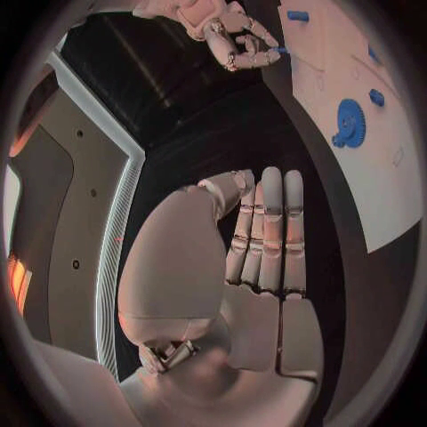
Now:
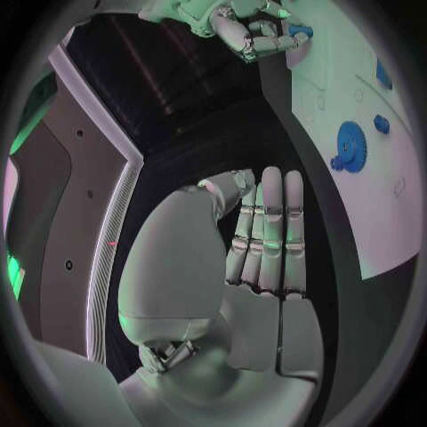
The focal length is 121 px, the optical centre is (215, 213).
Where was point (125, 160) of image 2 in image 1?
[127, 156]
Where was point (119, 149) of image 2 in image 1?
[120, 146]
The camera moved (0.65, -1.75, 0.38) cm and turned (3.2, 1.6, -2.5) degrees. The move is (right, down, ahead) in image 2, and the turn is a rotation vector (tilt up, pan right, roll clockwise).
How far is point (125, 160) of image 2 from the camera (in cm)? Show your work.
In image 1: (127, 156)
Lens distortion: too large to triangulate
Estimated depth: about 158.1 cm
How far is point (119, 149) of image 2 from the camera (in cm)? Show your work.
In image 1: (120, 146)
Lens distortion: too large to triangulate
Estimated depth: about 144.9 cm
